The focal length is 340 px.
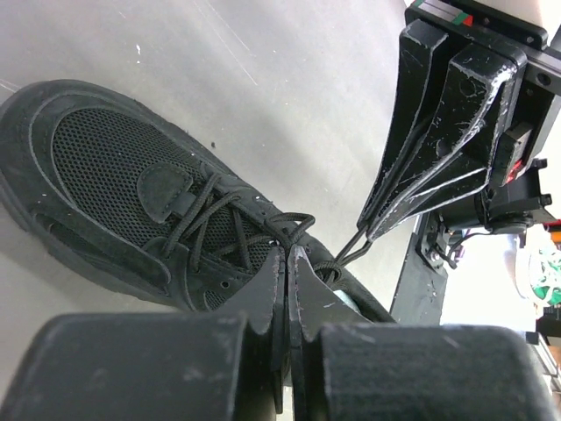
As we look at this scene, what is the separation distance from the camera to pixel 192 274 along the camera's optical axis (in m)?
0.163

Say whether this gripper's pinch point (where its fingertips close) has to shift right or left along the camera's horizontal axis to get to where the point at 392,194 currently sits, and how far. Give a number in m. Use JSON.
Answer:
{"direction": "right", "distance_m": 0.059}

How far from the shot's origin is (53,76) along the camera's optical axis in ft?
0.655

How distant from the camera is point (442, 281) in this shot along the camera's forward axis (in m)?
0.513

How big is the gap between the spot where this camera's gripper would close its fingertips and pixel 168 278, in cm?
6.0

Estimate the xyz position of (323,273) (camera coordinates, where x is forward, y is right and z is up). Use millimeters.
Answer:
(181, 20, -33)

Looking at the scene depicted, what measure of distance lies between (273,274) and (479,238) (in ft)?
2.185

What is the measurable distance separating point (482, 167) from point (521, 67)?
0.066 meters

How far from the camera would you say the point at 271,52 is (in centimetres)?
33.1

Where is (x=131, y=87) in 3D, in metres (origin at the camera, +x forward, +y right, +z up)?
(0.231, -0.104, 0.084)

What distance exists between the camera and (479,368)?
0.030 metres

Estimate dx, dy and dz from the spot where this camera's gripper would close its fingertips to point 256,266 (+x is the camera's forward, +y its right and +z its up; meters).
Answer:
(0.017, -0.015, -0.008)

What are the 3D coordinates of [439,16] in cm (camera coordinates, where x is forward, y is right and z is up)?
(14.7, 6.7, 8.5)

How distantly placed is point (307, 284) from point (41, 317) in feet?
0.534

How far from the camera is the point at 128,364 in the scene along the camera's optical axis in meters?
0.031

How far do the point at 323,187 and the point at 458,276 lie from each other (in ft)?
1.136

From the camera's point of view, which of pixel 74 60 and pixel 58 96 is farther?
pixel 74 60

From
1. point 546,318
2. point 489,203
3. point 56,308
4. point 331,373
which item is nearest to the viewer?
point 331,373

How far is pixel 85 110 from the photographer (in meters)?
0.154

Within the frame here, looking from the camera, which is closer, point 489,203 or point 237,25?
point 237,25

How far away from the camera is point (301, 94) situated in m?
0.353

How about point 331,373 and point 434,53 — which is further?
point 434,53

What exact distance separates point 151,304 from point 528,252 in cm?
83.8

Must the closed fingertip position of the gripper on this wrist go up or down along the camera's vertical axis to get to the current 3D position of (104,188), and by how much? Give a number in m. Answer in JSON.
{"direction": "up", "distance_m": 0.029}

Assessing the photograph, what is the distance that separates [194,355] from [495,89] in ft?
0.486

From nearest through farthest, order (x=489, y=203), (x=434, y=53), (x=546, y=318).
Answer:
1. (x=434, y=53)
2. (x=489, y=203)
3. (x=546, y=318)

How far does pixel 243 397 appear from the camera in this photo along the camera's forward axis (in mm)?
42
